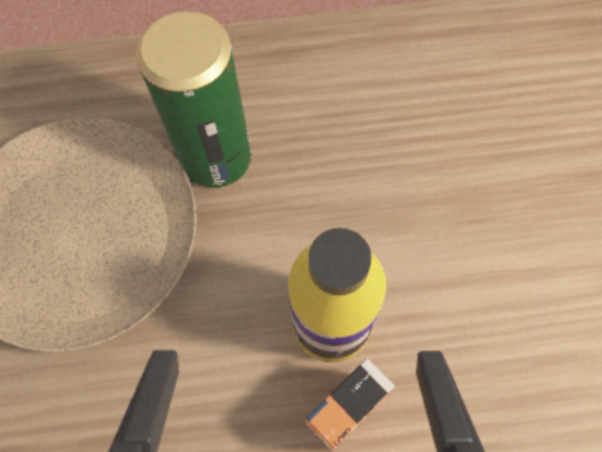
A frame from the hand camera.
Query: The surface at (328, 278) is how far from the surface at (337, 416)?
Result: approximately 9.5 centimetres
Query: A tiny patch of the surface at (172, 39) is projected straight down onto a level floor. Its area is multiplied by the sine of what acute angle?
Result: approximately 90°
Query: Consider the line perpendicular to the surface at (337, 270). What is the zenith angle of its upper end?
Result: approximately 0°
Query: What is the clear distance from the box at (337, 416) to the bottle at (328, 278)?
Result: approximately 1.2 centimetres
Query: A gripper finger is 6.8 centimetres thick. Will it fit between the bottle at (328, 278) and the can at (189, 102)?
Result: yes
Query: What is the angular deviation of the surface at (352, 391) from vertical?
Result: approximately 90°
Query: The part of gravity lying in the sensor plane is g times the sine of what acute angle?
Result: approximately 22°
